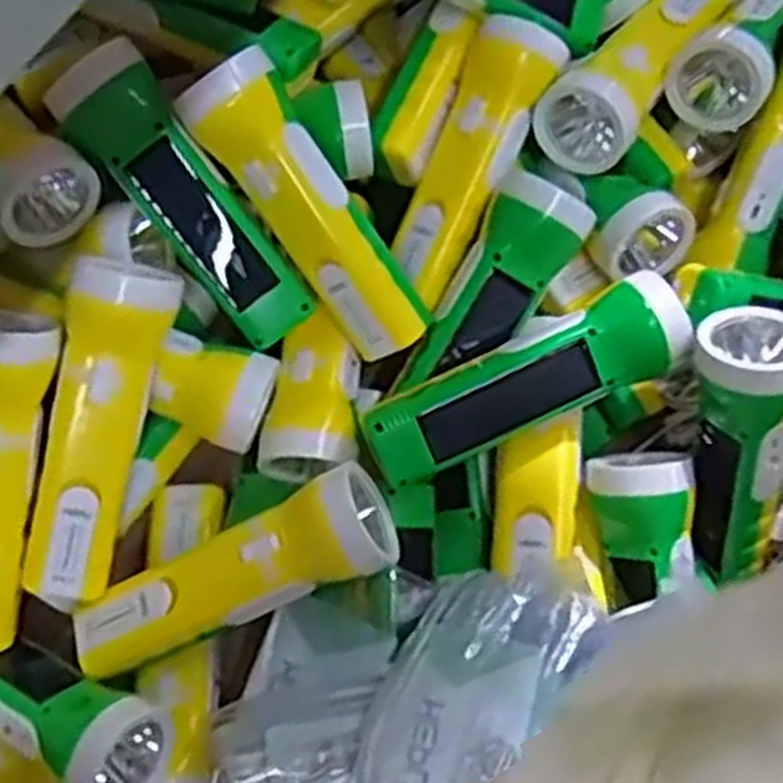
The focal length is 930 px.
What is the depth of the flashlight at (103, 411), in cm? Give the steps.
Opposite edges: (132, 262), (44, 602)
True size ≈ 17.4 cm
Apparent size = sqrt((132 - 44)^2 + (602 - 262)^2) = 351 px
Distance = focal length * true size / apparent size = 930 * 17.4 / 351 = 46.1 cm
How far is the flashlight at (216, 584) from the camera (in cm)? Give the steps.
Opposite edges: (73, 633), (389, 509)
True size ≈ 17.0 cm
Apparent size = sqrt((389 - 73)^2 + (633 - 509)^2) = 339 px
Distance = focal length * true size / apparent size = 930 * 17.0 / 339 = 46.6 cm
